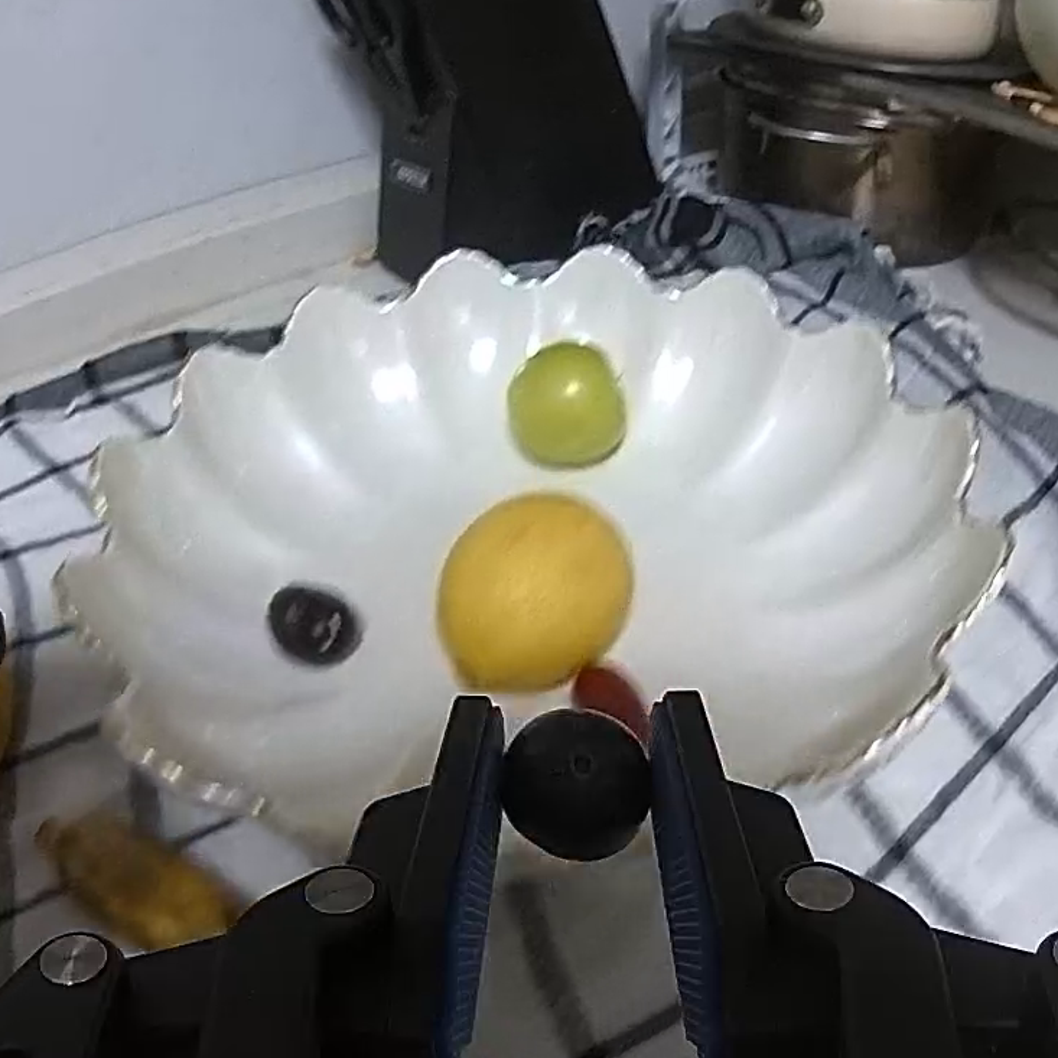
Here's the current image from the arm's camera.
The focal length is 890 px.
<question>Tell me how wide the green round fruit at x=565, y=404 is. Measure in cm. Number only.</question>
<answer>4.6</answer>
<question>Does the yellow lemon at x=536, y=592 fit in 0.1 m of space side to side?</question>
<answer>Yes.</answer>
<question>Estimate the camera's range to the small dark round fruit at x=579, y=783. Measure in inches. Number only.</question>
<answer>4.4</answer>
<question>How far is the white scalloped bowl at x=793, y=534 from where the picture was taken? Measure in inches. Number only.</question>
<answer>12.4</answer>
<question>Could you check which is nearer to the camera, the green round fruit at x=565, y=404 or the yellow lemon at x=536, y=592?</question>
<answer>yellow lemon</answer>
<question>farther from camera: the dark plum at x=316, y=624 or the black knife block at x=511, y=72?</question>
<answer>black knife block</answer>
